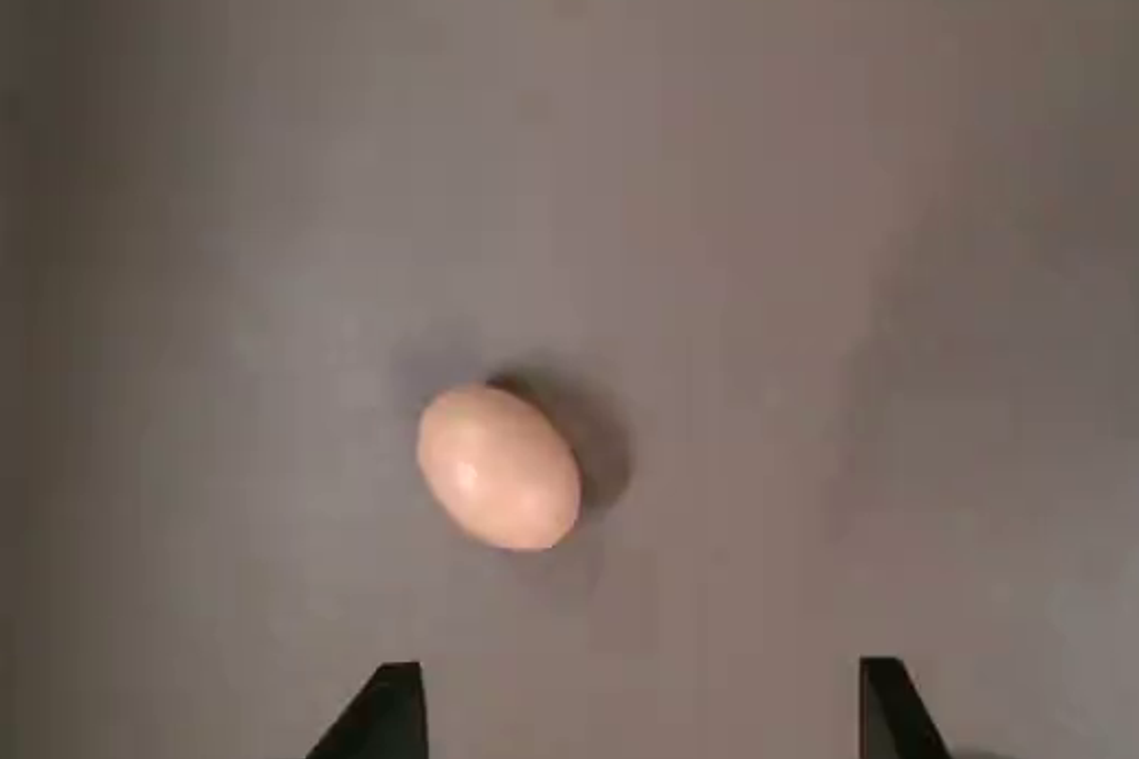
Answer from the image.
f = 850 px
> How wide do my fingers need to spread to hold the egg (cm)? No need to be exact. Say it as you would aloud.
six centimetres
